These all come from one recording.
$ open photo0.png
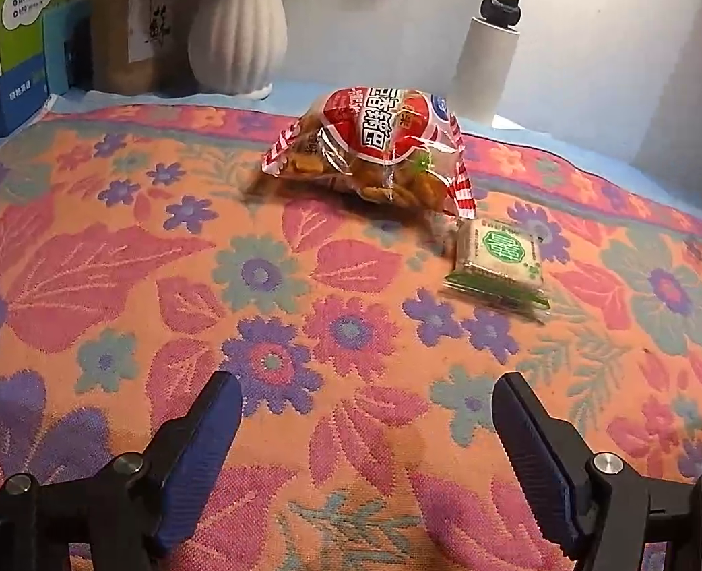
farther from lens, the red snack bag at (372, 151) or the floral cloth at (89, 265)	The red snack bag.
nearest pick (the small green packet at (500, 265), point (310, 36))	The small green packet at (500, 265).
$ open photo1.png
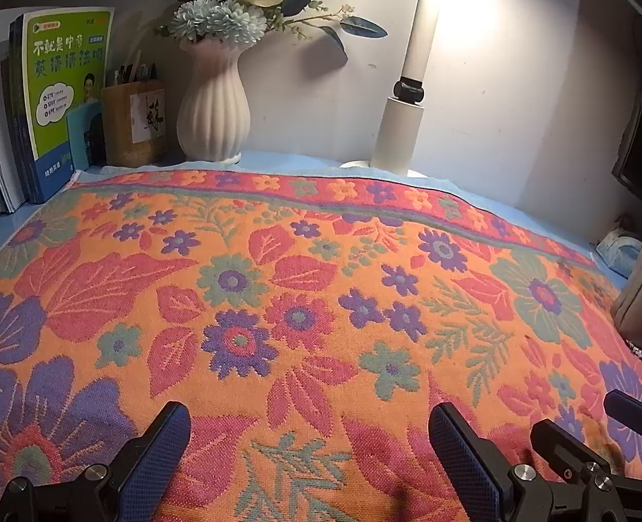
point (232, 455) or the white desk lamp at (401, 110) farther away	The white desk lamp at (401, 110).
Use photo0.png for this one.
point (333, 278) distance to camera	19.5 cm.
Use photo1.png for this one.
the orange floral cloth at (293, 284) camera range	19.7 cm.
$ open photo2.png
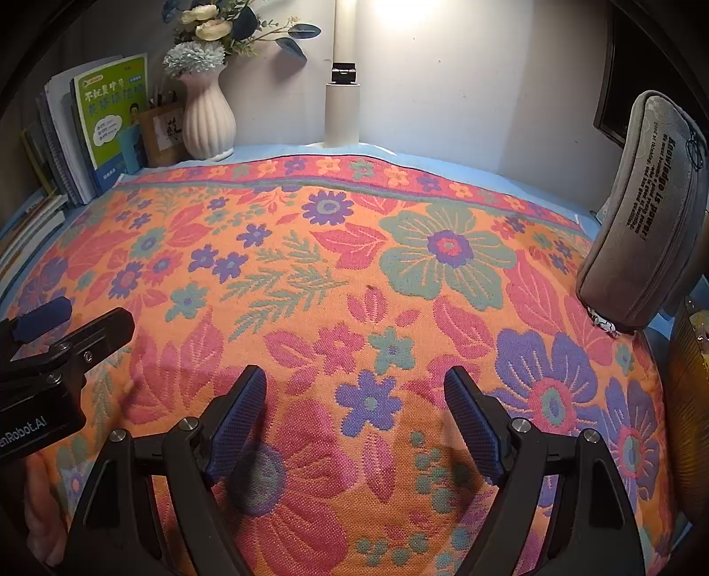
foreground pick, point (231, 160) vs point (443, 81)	Point (443, 81).
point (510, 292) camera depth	17.7 cm.
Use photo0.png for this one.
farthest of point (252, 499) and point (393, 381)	Point (393, 381).
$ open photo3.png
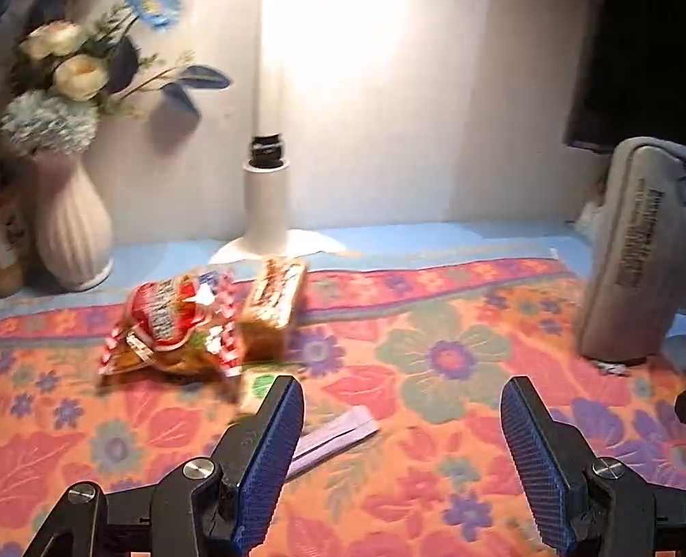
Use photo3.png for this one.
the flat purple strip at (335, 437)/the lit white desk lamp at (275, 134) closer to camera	The flat purple strip.
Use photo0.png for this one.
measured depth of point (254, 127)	27.8 cm.
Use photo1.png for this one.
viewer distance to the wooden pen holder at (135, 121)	33.1 cm.
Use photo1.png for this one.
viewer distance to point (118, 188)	27.3 cm.
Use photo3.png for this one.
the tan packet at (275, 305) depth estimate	31.3 cm.
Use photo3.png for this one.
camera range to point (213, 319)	31.3 cm.
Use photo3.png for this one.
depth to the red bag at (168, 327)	30.1 cm.
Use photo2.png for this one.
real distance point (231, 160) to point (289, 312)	34.7 cm.
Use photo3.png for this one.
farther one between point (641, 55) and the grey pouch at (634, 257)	Point (641, 55).
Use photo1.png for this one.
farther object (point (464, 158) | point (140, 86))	Point (464, 158).
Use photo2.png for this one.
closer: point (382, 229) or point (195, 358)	Point (195, 358).
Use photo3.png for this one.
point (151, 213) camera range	48.0 cm.
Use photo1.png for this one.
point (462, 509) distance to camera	9.5 cm.
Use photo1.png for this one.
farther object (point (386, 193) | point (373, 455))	Point (386, 193).
